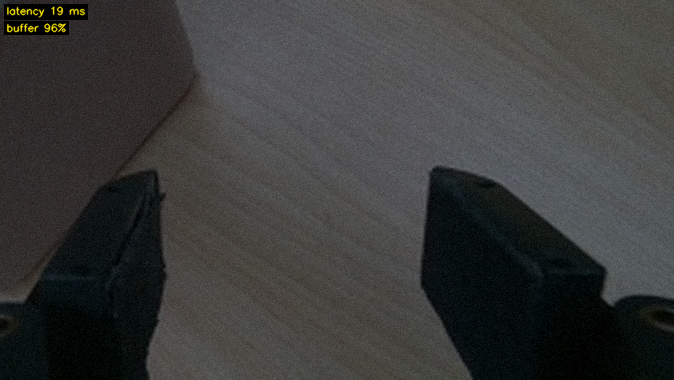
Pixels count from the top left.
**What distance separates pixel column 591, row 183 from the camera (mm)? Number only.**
271

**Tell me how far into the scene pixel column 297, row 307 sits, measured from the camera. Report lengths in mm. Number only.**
254

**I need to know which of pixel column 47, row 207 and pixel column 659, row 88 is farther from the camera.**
pixel column 659, row 88

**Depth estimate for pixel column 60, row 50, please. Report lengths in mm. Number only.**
180

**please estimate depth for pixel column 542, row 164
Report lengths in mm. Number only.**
274

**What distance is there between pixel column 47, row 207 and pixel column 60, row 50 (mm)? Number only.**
78

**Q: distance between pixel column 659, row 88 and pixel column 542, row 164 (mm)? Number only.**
64

